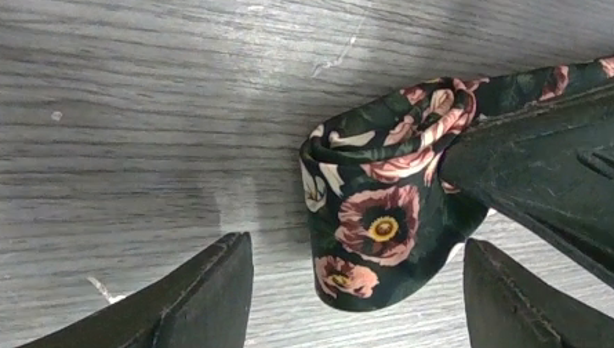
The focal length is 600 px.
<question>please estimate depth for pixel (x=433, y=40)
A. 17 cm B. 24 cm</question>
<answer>A</answer>
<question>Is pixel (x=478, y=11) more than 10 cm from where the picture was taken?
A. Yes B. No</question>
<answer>A</answer>
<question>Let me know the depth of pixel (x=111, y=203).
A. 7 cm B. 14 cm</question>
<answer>B</answer>
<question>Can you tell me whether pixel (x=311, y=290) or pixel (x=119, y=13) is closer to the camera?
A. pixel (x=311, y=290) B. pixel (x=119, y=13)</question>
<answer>B</answer>
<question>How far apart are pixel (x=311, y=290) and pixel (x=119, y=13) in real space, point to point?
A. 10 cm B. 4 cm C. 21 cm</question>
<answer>A</answer>
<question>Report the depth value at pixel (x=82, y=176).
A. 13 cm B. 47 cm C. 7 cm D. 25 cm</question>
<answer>A</answer>
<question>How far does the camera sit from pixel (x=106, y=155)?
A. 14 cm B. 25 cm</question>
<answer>A</answer>
